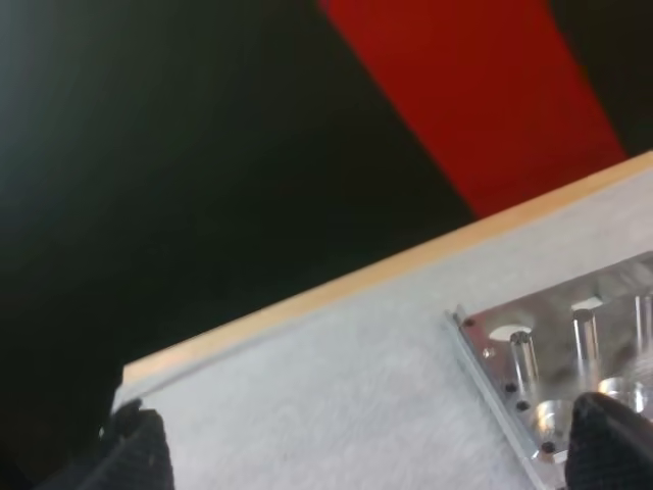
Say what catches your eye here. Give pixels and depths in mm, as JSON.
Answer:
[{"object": "fixture", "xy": [571, 356], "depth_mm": 531}]

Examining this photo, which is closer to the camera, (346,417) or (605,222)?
(346,417)

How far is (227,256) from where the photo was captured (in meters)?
1.124

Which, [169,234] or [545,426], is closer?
[545,426]

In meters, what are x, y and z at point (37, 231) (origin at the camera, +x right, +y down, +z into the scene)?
(-0.492, -0.041, 1.022)

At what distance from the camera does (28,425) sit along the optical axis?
1.205 metres

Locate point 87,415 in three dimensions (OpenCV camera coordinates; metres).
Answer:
(-0.493, 0.313, 1.226)

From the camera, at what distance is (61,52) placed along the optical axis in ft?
2.956

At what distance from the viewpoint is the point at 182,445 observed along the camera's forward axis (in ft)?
2.186

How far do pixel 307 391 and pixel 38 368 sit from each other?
701 mm

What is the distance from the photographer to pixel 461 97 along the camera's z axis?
1.075 meters

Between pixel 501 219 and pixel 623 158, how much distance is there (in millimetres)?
520

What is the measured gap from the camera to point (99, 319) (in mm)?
1126

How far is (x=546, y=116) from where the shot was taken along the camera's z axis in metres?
1.130

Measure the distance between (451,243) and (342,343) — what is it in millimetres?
214

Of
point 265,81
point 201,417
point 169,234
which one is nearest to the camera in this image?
point 201,417

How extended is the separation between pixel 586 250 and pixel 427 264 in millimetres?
190

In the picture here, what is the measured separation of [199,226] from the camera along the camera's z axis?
1.081 meters
